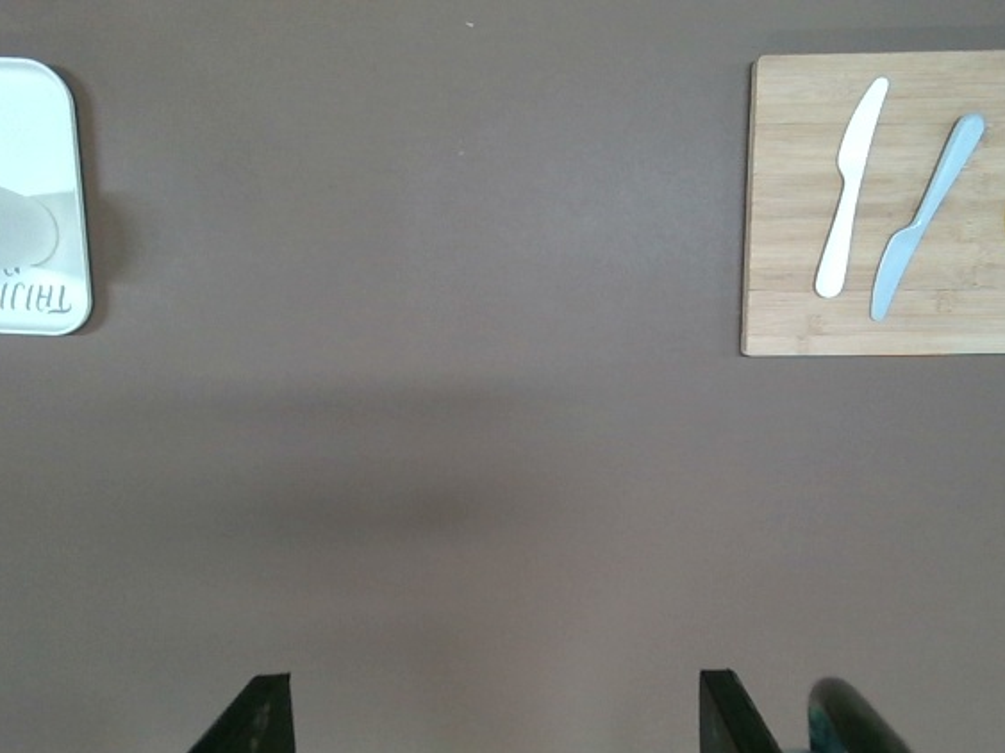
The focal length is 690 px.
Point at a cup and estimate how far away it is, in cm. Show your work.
Pixel: (2, 223)
Opposite edges: (11, 191), (11, 266)
Apparent size = 266 − 191 = 75 px
Actual size ≈ 5.9 cm
Depth = focal length × actual size / apparent size = 690 × 5.9 / 75 = 54.3 cm
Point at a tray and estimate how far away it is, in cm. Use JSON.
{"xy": [29, 107], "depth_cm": 56.3}
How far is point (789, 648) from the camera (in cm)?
65.6
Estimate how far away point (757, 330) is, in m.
0.590
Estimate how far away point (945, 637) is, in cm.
65.2
